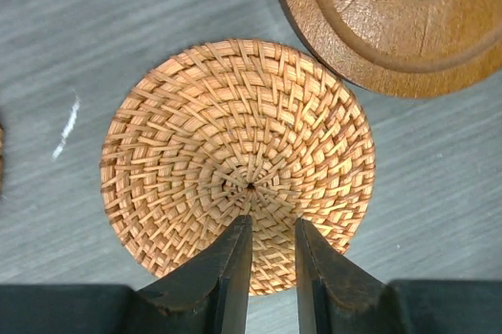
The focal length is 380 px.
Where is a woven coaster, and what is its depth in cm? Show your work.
Location: (239, 127)
Endpoints: (106, 139), (371, 189)
Size in pixels = √((371 − 106)² + (189 − 139)²) = 270 px
Real size ≈ 10.1 cm
Depth = focal length × real size / size in pixels = 380 × 10.1 / 270 = 14.2 cm
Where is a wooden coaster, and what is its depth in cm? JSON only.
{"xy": [411, 23], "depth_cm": 13.2}
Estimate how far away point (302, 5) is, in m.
0.123
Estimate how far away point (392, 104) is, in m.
0.150
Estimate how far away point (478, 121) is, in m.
0.159
